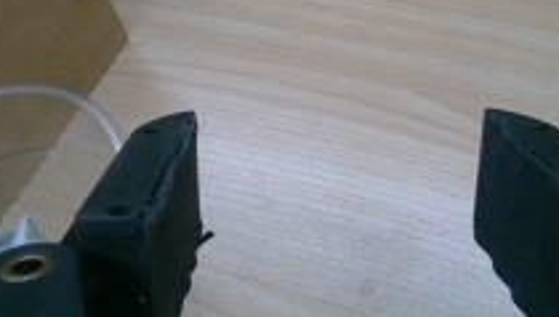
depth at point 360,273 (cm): 19.8
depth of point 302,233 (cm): 20.9
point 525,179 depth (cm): 8.6
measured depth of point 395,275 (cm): 19.6
